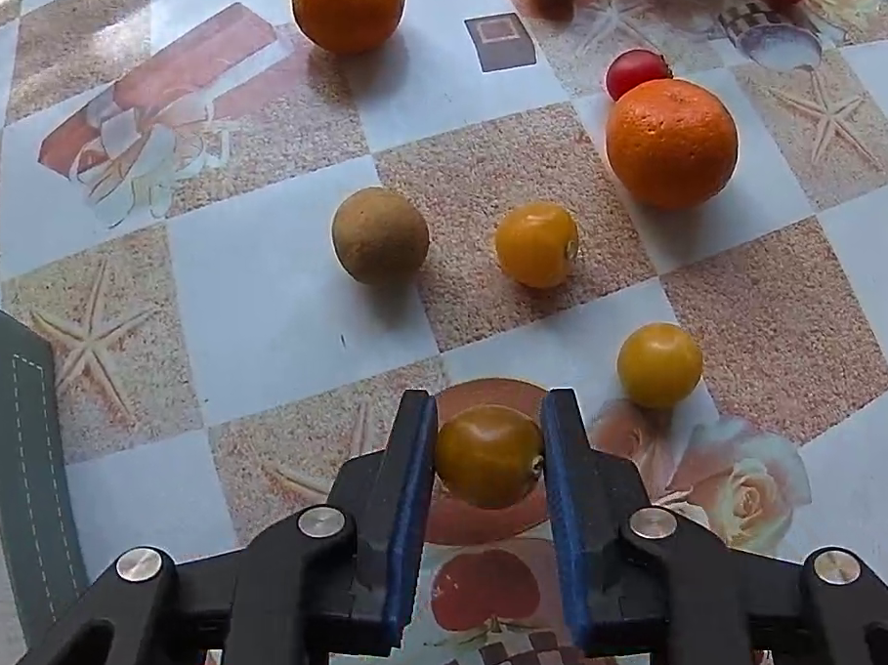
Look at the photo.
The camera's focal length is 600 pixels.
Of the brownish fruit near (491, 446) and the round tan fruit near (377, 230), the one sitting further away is the round tan fruit.
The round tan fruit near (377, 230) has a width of 2.4 cm.
